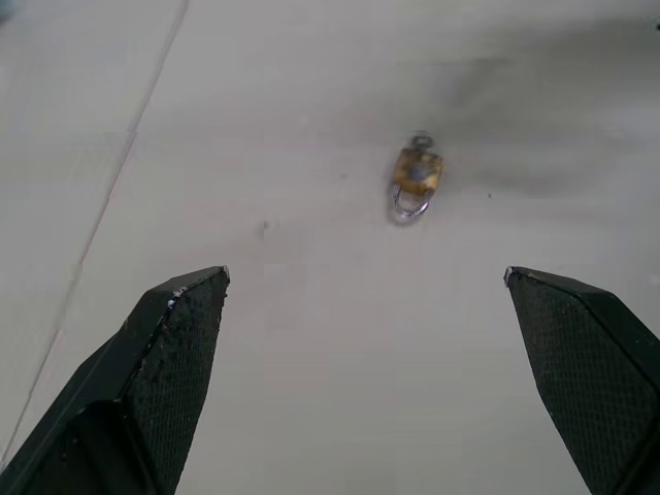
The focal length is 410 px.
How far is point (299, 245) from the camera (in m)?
0.201
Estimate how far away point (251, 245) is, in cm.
20.1
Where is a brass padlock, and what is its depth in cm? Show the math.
Location: (418, 170)
Endpoints: (394, 171), (438, 183)
Size in the image = sqrt((438 - 394)^2 + (183 - 171)^2) = 46 px
Actual size: about 2.3 cm
Distance = focal length * actual size / size in the image = 410 * 2.3 / 46 = 20.5 cm
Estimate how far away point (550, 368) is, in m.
0.083
